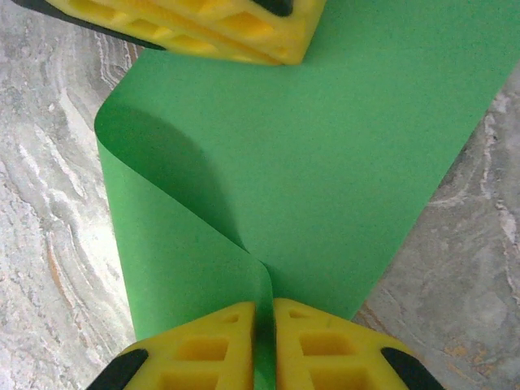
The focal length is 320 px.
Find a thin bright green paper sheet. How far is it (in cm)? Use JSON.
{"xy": [262, 182], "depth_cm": 9.5}
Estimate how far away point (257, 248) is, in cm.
9.6
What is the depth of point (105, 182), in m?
0.108
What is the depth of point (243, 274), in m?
0.095
